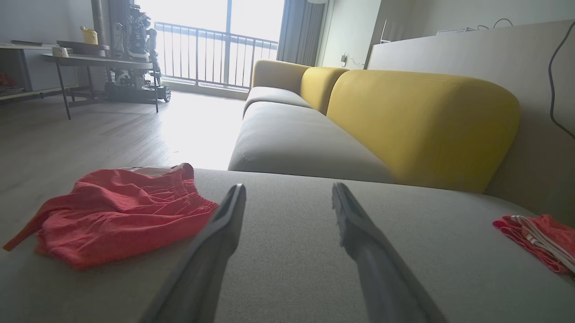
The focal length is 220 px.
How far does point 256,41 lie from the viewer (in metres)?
3.202

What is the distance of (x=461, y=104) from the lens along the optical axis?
63.1 cm

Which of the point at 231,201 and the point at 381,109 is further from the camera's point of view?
the point at 381,109

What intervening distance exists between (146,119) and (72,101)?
833 mm

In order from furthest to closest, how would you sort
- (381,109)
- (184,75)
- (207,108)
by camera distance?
(184,75) → (207,108) → (381,109)

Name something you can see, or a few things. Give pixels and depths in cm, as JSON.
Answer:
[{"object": "rounded yellow backrest", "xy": [418, 125], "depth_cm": 71.8}]

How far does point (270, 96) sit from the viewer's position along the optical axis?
1.792m

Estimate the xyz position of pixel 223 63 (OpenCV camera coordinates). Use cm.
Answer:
(-92.9, -139.3, 327.4)

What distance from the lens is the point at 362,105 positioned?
3.618 ft

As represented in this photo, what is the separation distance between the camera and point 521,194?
629mm

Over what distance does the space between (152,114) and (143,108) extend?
0.227 metres

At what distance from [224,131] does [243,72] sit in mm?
1813

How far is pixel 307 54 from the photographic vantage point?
10.519 feet

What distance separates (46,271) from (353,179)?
2.282 feet

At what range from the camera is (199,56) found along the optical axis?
3199mm

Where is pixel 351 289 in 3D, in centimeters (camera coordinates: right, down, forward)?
(7.7, 15.6, 25.2)

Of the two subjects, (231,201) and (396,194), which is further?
(396,194)

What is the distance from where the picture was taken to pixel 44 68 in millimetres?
1631
